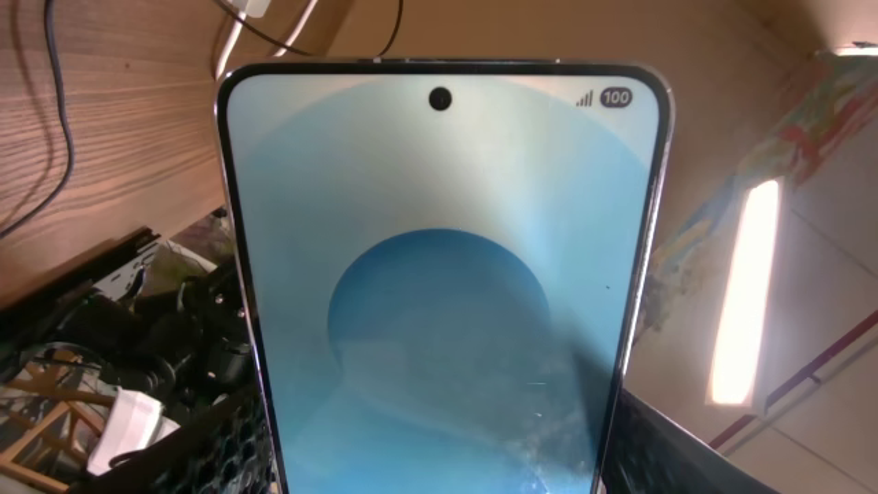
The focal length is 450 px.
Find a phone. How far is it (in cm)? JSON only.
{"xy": [443, 184], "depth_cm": 7.2}
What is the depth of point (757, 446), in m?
1.95
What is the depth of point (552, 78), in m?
0.07
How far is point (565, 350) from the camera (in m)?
0.08
